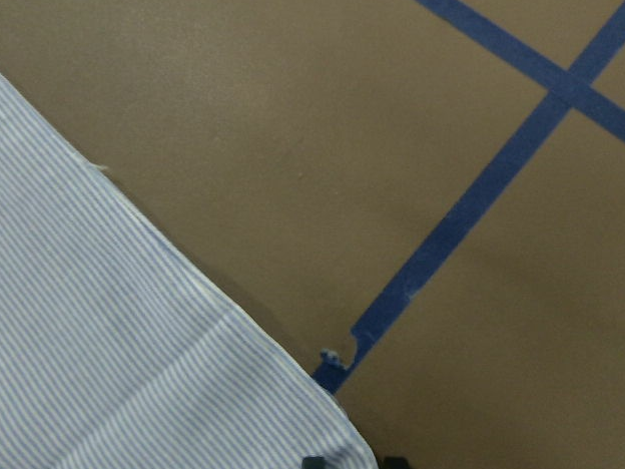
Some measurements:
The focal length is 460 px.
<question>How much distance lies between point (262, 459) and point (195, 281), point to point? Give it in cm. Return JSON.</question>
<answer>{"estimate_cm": 6.6}</answer>
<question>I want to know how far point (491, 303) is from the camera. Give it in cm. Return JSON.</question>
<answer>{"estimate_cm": 15.9}</answer>
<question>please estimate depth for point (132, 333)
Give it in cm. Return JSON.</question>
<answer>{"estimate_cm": 16.9}</answer>
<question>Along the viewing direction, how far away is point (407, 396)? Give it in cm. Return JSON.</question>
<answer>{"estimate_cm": 15.7}</answer>
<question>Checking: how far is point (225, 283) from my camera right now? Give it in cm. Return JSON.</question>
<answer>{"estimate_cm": 17.2}</answer>
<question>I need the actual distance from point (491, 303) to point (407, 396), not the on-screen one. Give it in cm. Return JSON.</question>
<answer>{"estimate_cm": 4.3}</answer>
